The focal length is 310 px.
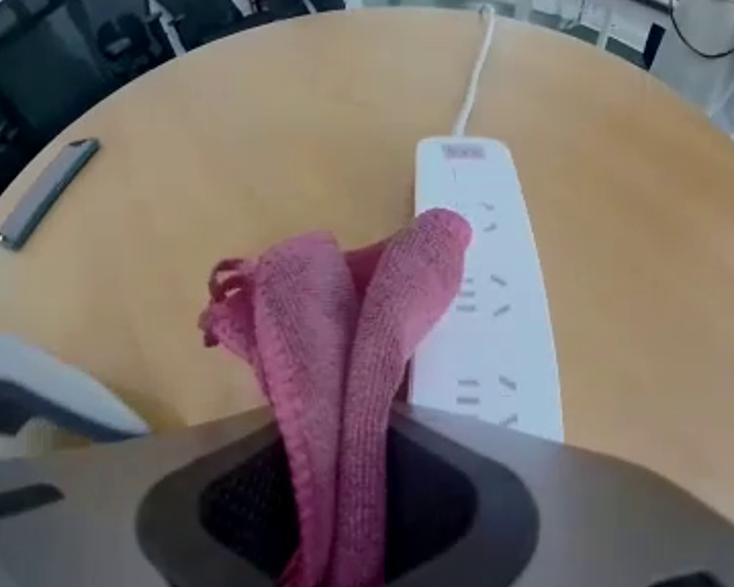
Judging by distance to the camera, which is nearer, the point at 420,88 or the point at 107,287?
the point at 107,287

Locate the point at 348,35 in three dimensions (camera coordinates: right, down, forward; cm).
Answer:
(-2.2, -37.4, 35.7)

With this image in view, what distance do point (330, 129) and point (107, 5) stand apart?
82.65 inches

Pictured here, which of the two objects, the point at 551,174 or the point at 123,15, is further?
the point at 123,15

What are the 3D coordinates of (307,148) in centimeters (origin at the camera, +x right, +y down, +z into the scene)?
(-4.9, -12.0, 23.4)

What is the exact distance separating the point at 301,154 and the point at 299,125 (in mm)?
46

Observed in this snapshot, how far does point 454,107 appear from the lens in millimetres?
250

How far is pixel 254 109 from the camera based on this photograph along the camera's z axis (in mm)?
275

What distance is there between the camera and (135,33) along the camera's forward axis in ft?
3.679

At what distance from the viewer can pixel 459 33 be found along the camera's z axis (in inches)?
13.39

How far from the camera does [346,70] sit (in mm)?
300

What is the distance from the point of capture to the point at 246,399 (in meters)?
0.149

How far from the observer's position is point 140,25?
1.104 m

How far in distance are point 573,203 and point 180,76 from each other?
0.534 m

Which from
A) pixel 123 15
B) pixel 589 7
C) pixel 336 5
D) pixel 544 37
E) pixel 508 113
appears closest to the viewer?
pixel 508 113

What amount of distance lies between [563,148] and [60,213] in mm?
494

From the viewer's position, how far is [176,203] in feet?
0.715

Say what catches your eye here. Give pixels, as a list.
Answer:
- pink knitted cloth [342,311]
- white power strip [491,273]
